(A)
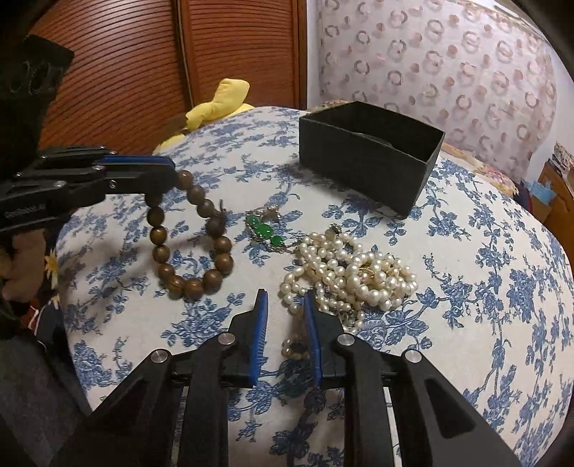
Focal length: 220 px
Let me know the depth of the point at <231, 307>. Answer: 13.3 centimetres
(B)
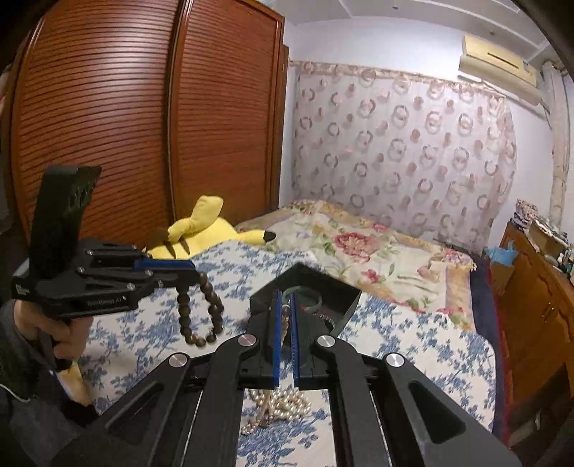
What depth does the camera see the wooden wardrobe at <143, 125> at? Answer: 65.9 centimetres
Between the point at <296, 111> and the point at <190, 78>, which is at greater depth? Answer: The point at <296, 111>
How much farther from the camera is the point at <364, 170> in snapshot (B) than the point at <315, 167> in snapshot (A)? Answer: 174.7 centimetres
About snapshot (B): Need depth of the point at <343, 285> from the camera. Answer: 35.3 centimetres
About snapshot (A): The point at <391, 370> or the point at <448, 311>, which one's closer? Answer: The point at <391, 370>
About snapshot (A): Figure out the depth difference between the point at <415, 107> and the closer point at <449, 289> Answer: 130.3 centimetres
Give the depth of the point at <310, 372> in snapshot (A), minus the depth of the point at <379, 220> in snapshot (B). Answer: -195.8 centimetres
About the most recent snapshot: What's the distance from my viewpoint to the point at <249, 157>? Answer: 123.0 centimetres
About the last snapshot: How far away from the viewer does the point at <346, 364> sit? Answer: 6.4 centimetres
